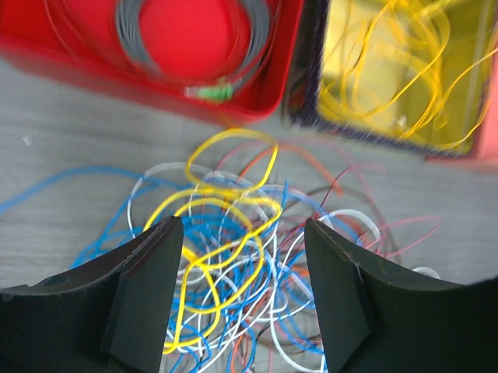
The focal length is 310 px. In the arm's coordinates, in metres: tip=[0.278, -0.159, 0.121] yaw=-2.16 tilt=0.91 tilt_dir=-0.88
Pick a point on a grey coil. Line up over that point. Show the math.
Grey coil: pixel (141, 54)
Going straight down, the gripper lands at: (200, 209)
Offset right in the image ≈ -0.045 m
Offset up in the image ≈ 0.113 m
Image right, in the arm's axes = (cos(yaw), sin(yaw)) = (cos(-2.16), sin(-2.16)) = (-0.556, -0.831)
Image up, in the arm's axes = (-sin(yaw), cos(yaw)) = (0.831, -0.556)
Move = offset right × image right + offset up × image up = -0.045 × (-0.556, -0.831) + 0.113 × (0.831, -0.556) = (0.119, -0.025) m
New position = tip + move = (0.278, -0.159) + (0.119, -0.025) = (0.397, -0.184) m
Distance to move = √(0.119² + (-0.025)²) = 0.122 m
Lined up already (within 0.02 m)? 0.122 ≥ 0.02, so no
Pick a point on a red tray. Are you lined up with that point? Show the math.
Red tray: pixel (32, 48)
Going straight down, the gripper lands at: (200, 209)
Offset right in the image ≈ -0.099 m
Offset up in the image ≈ 0.091 m
Image right, in the arm's axes = (cos(yaw), sin(yaw)) = (cos(-2.16), sin(-2.16)) = (-0.556, -0.831)
Image up, in the arm's axes = (-sin(yaw), cos(yaw)) = (0.831, -0.556)
Move = offset right × image right + offset up × image up = -0.099 × (-0.556, -0.831) + 0.091 × (0.831, -0.556) = (0.131, 0.032) m
New position = tip + move = (0.278, -0.159) + (0.131, 0.032) = (0.409, -0.127) m
Distance to move = √(0.131² + 0.032²) = 0.135 m
Lined up (within 0.02 m)? 0.135 ≥ 0.02, so no
